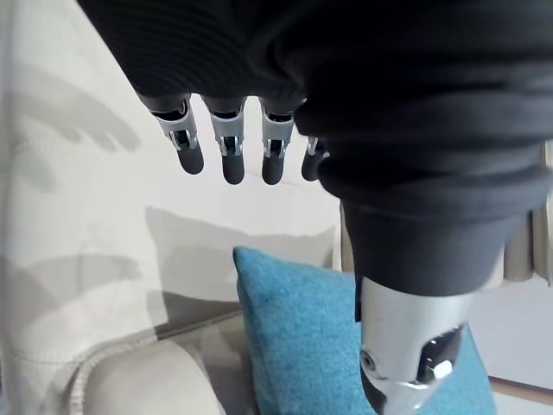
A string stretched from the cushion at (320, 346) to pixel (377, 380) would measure 13.6 cm.
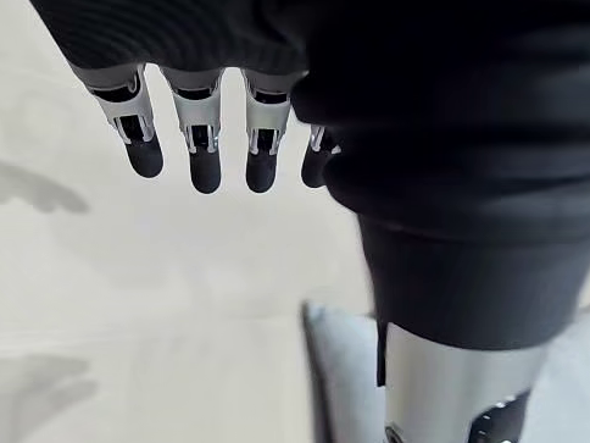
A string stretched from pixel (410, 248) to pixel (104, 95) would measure 11.3 cm.
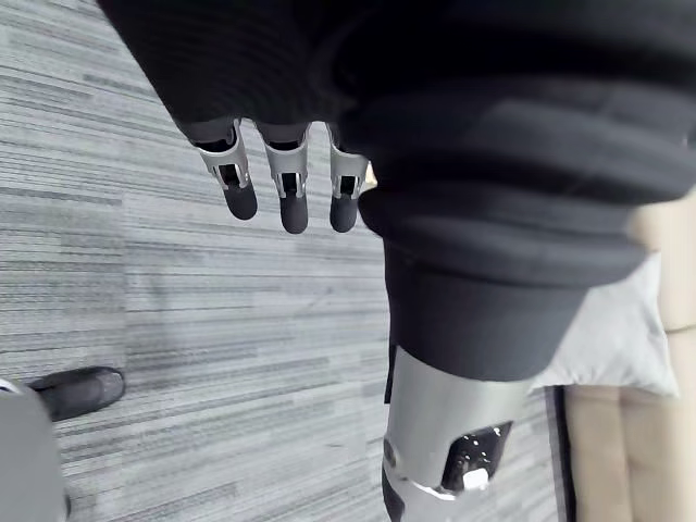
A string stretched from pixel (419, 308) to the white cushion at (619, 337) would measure 126.7 cm.
